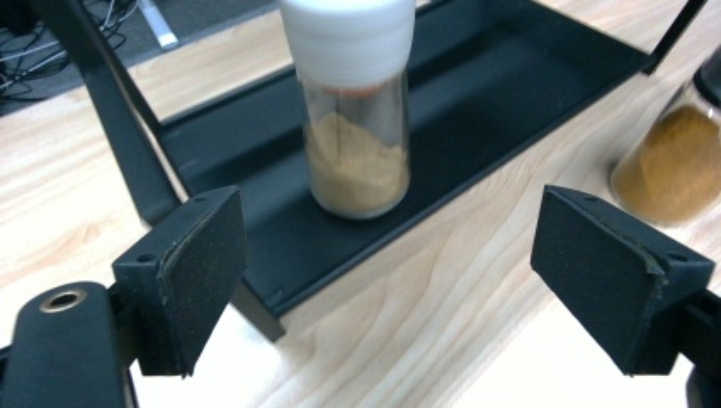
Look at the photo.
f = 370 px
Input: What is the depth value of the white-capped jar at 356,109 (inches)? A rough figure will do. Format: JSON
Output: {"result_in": 7}
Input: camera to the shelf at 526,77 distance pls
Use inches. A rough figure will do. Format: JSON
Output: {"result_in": 13}
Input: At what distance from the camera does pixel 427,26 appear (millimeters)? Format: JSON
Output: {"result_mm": 382}
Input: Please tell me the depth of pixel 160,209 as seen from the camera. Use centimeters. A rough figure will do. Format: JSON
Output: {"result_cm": 9}
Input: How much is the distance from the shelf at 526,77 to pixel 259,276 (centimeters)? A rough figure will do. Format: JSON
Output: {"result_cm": 28}
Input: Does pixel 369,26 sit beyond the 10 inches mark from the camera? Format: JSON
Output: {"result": false}
